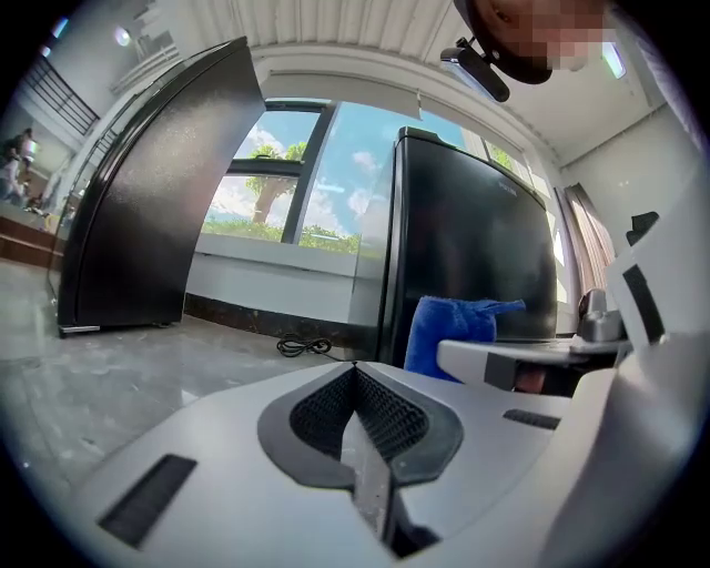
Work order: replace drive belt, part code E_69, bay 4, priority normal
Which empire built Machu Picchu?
The Inca Empire.
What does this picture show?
A fisheye view from a pale gripper in a bright room with two large dark cabinet-like units, a window, a blue cloth and part of a person overhead.
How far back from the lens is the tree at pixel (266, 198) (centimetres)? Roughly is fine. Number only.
105
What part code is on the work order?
E_69
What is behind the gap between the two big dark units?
A window.
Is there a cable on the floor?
Yes, a black one.
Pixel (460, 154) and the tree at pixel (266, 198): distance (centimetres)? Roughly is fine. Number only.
121
